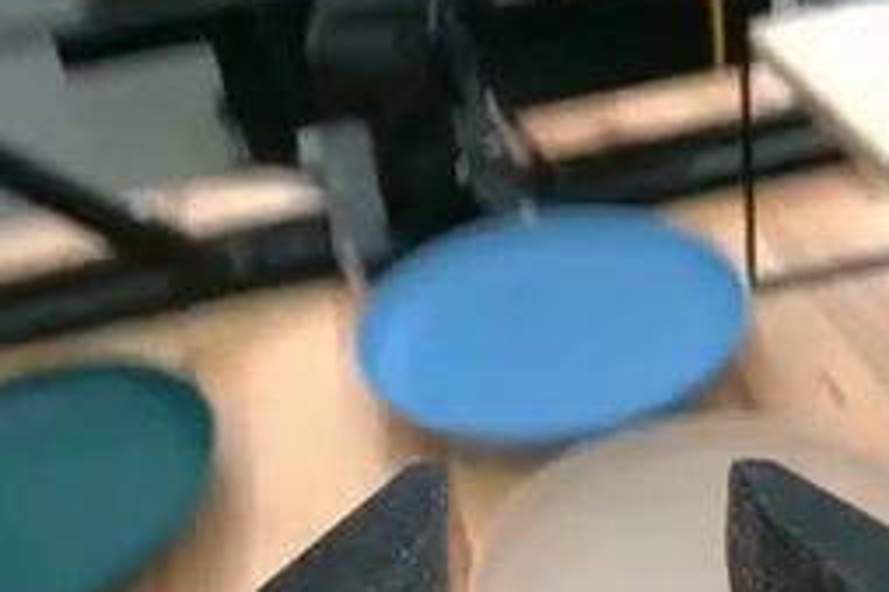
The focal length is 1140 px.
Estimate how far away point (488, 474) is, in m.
0.520
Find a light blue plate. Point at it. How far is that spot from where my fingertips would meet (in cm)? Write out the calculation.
Where the fingertips would meet: pixel (607, 501), depth ≈ 10.9 cm
Light blue plate: pixel (554, 324), depth ≈ 58.3 cm
Forward = object depth - fingertip depth = 58.3 - 10.9 = 47.4 cm
Right of the fingertips ≈ 1.9 cm
Down from the fingertips ≈ -1.0 cm
Straight-line distance = √(forward² + right² + down²) = √(47.4² + 1.9² + (-1.0)²) = 47.4 cm
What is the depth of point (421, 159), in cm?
66.8
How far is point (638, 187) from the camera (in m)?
0.697
